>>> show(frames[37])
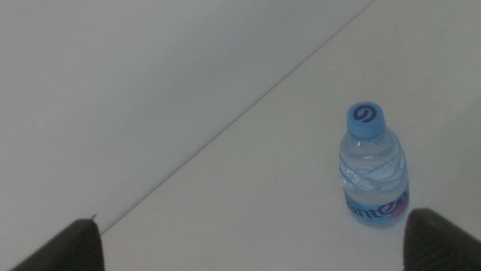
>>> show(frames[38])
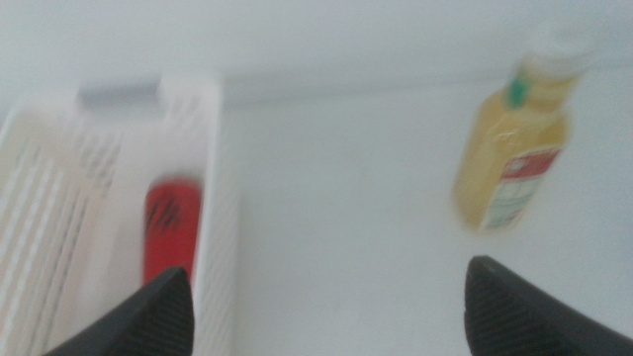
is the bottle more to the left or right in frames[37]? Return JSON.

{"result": "right"}

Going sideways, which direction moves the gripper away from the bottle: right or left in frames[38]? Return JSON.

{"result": "left"}

